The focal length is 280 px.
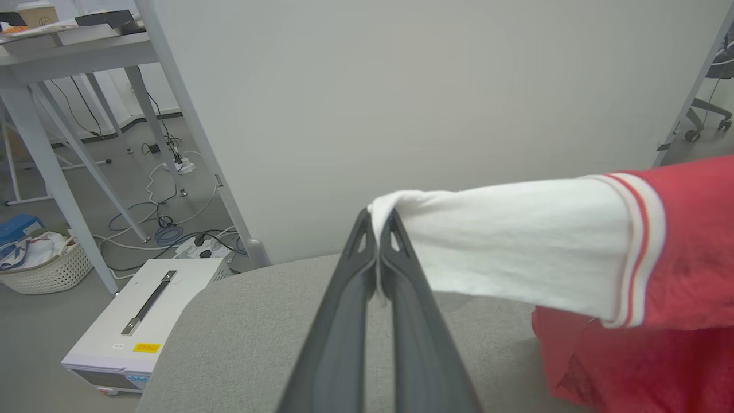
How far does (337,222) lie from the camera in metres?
0.763

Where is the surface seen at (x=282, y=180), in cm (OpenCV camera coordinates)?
(-20.0, -4.0, 67.4)

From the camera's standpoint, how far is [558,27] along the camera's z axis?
53.6 centimetres

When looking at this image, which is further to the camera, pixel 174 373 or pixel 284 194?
pixel 284 194

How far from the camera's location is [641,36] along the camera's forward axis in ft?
1.842

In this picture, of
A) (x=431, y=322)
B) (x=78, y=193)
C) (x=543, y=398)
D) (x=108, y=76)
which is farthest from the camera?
(x=108, y=76)

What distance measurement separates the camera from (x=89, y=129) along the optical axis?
7.820ft

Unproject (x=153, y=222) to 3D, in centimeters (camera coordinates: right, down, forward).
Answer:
(-102.7, 12.2, 132.8)

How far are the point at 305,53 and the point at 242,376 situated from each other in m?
0.533

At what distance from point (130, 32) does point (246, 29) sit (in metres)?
0.323

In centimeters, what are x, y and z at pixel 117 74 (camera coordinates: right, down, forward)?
(-229.3, -113.3, 247.2)

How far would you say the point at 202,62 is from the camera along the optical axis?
0.506 meters

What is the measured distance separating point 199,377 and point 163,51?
1.706 feet

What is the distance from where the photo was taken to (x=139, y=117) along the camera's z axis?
9.178 feet

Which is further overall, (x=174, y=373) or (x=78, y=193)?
(x=78, y=193)

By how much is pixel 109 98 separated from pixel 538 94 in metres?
3.403

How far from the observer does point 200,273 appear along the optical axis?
79.9 cm

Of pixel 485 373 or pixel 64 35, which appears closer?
pixel 485 373

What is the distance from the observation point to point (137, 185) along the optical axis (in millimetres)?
1678

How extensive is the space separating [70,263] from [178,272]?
1.968 ft

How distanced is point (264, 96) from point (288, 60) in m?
0.088

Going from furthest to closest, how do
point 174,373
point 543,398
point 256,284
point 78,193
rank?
point 78,193 → point 256,284 → point 174,373 → point 543,398

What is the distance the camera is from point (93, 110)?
7.624 ft
